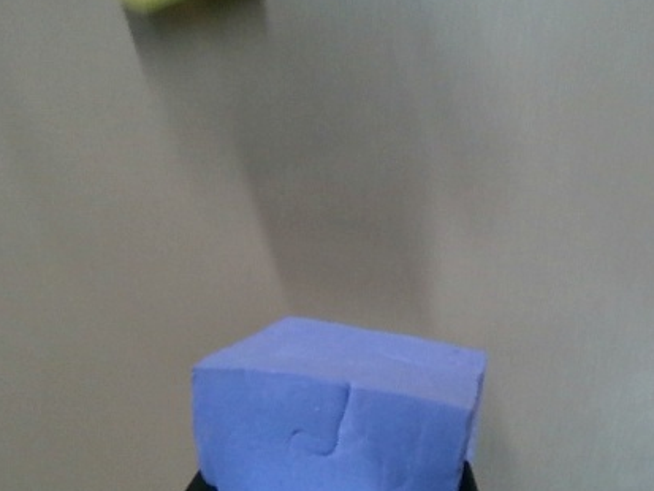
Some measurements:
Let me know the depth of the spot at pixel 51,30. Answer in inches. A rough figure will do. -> That's 12in.
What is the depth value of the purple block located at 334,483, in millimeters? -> That's 134mm.
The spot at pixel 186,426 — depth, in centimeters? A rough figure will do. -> Around 31cm.
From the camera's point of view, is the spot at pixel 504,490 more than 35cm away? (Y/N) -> N.
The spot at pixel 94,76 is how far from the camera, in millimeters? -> Maybe 306mm.
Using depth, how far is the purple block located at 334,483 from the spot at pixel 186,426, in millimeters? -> About 198mm apart.
